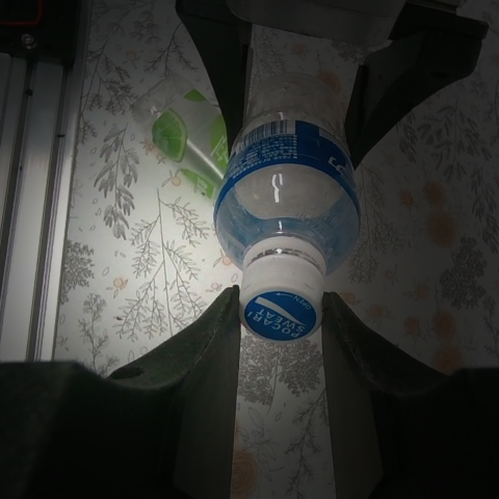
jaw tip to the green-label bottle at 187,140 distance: 23.1 centimeters
